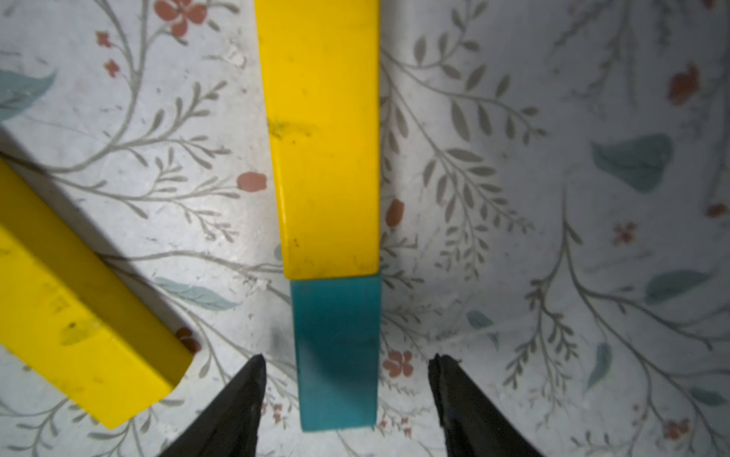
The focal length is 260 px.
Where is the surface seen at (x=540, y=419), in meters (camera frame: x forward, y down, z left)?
(0.126, 0.090, -0.091)

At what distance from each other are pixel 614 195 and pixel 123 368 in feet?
0.593

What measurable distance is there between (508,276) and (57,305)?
0.492 feet

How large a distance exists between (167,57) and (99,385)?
0.321 ft

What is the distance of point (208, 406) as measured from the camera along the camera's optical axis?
0.069 meters

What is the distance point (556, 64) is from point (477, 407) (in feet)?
0.327

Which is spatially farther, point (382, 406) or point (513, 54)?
point (382, 406)

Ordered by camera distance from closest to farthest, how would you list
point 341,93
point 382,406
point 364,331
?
point 341,93
point 364,331
point 382,406

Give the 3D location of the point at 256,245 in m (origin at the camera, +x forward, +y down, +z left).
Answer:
(0.089, 0.007, 0.035)

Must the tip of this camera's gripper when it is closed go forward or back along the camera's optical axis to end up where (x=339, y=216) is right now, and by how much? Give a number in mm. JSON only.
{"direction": "back", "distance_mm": 22}

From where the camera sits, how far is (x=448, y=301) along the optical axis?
0.336 feet

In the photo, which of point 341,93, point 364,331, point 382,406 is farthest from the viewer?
point 382,406

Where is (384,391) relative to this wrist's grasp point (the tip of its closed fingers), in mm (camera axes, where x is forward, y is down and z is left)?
(17, 17, -12)

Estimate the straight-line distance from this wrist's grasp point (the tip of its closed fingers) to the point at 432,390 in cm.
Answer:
4.2

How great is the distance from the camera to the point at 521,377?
117 mm

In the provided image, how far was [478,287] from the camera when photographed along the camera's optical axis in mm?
102

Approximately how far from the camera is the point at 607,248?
10.2 cm

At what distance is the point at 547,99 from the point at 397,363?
0.350 feet

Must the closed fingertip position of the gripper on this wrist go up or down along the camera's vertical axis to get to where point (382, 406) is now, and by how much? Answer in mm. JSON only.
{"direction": "down", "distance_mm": 25}

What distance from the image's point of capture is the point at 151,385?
8.4 centimetres

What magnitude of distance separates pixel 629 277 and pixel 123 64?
19.4 centimetres

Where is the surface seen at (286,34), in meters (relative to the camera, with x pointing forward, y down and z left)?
(0.061, -0.042, 0.016)

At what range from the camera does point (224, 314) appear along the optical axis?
96mm

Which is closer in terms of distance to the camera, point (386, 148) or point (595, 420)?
point (386, 148)

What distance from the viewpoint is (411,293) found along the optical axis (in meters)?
0.100

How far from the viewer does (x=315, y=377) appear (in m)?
0.088

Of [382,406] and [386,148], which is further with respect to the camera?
[382,406]
